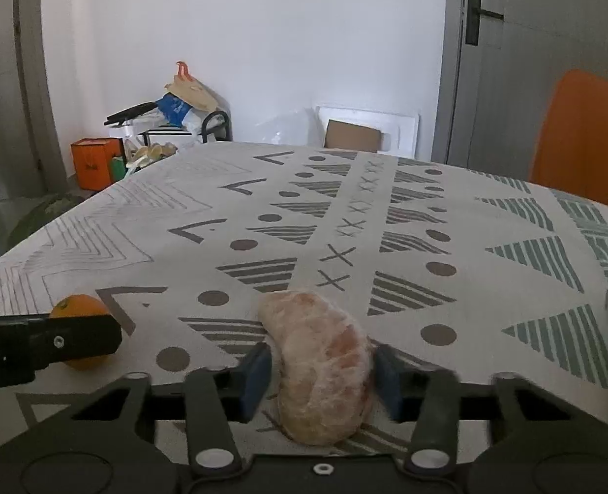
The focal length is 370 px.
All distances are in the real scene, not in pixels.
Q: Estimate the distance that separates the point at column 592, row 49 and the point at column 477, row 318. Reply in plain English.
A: Close to 1.621 m.
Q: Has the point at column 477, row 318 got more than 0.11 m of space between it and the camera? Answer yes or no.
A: yes
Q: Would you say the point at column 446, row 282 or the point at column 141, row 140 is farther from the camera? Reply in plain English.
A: The point at column 141, row 140 is further away.
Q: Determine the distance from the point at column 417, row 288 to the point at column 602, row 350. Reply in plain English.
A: ~0.124 m
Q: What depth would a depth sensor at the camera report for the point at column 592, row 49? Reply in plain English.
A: Approximately 1.002 m.
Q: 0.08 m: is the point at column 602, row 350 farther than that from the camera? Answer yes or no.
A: yes
